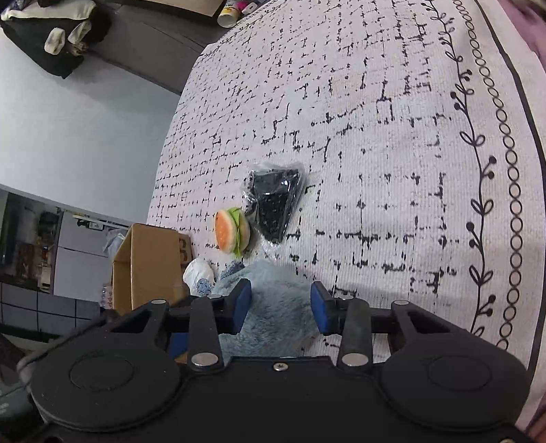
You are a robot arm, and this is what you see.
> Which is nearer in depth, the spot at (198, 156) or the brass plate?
brass plate not found
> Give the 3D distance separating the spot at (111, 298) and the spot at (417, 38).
2.708 m
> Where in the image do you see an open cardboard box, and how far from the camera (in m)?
(146, 266), 0.314 m
